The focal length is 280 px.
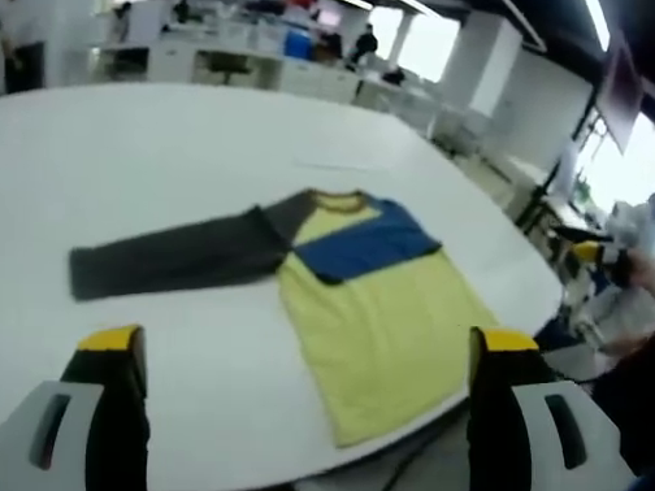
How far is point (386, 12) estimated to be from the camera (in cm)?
459.2

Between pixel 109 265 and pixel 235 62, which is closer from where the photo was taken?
pixel 109 265

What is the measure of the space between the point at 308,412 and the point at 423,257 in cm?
36.0

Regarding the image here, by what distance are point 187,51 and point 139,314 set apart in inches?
89.89

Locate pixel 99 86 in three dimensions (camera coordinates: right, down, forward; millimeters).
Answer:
(-850, -574, 635)

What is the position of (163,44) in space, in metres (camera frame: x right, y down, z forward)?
(-1.280, -1.556, 1.454)

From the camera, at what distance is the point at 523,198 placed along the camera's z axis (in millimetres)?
1980

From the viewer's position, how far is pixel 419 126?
2.390m

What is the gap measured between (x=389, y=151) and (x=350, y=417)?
2.732ft

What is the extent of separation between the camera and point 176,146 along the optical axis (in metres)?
0.516

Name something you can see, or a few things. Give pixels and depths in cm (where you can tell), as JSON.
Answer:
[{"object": "white table", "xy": [34, 183]}, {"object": "collar", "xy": [335, 196], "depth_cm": 56.6}, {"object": "shirt", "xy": [378, 313], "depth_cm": 39.0}]

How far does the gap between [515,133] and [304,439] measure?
5482 mm

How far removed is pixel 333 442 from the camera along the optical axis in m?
0.242

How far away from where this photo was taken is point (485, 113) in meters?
3.754

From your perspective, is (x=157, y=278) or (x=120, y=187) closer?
(x=157, y=278)

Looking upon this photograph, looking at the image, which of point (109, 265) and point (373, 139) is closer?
point (109, 265)

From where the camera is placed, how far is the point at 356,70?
2.398m

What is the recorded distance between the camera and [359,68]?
2.383m
